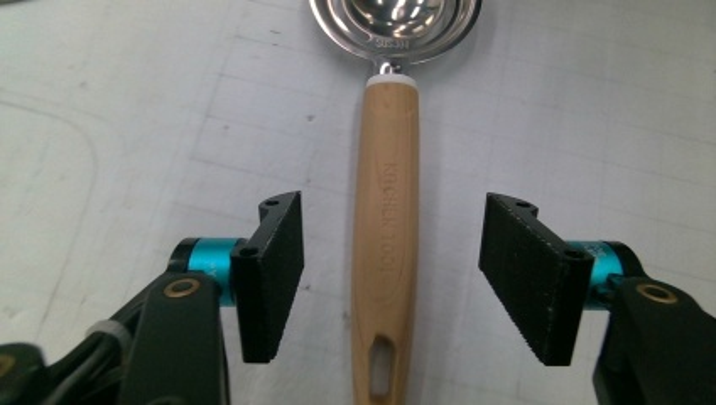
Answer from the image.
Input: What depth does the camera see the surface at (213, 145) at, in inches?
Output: ~6.0 in
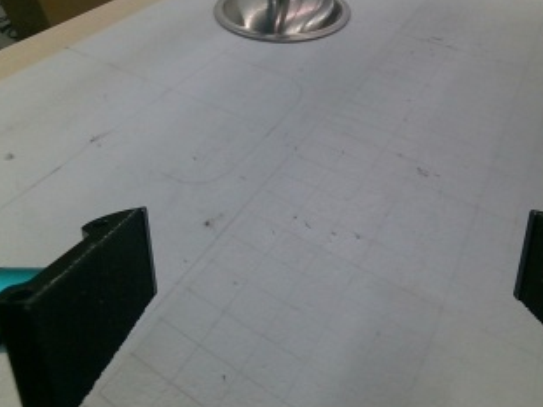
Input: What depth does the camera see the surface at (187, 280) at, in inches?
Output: ~8.1 in
